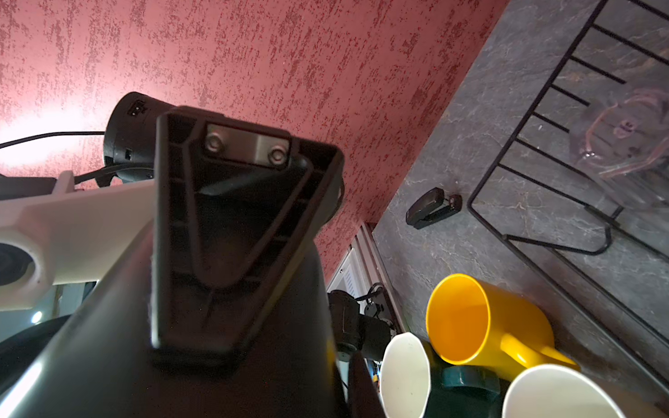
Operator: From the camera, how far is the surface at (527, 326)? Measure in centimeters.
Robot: The camera is 29.1cm from the surface at (527, 326).
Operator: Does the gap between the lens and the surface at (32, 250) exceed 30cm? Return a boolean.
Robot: false
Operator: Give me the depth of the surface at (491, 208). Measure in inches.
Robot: I'd say 17.2in.
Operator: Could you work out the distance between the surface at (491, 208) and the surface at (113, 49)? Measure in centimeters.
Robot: 69.9cm
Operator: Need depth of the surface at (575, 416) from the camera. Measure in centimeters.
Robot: About 24.9cm from the camera.
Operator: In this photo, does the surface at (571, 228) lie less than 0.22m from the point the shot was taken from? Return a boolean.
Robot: false
